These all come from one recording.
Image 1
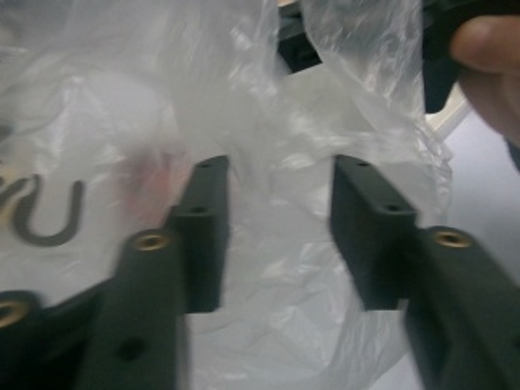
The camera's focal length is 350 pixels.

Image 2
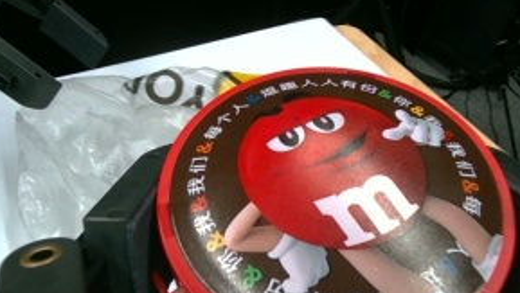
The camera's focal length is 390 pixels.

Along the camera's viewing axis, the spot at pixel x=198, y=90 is 0.292 meters out.
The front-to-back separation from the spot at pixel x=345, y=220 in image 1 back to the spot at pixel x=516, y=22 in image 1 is 0.046 meters.
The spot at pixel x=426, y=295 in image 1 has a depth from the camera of 0.068 meters.
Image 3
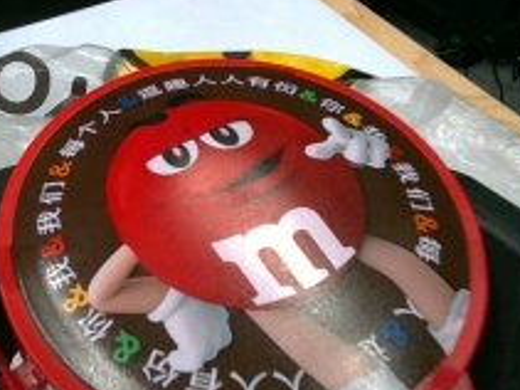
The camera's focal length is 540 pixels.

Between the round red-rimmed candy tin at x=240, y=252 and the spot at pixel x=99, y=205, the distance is 0.019 meters.
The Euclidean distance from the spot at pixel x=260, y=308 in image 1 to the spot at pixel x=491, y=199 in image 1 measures 0.311 meters.
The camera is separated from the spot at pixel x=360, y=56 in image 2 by 0.480 meters.
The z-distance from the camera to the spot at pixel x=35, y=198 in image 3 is 0.068 meters.
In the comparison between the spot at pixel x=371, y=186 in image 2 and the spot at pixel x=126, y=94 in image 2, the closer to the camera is the spot at pixel x=371, y=186 in image 2.
